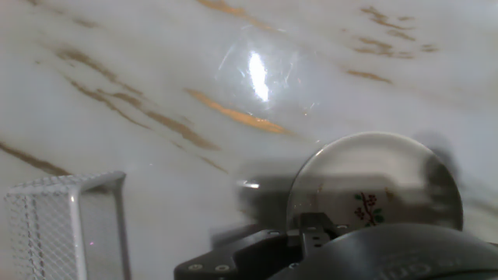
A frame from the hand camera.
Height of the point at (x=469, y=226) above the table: 0.0cm
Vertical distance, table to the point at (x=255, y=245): 10.3cm
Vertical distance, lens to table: 22.7cm
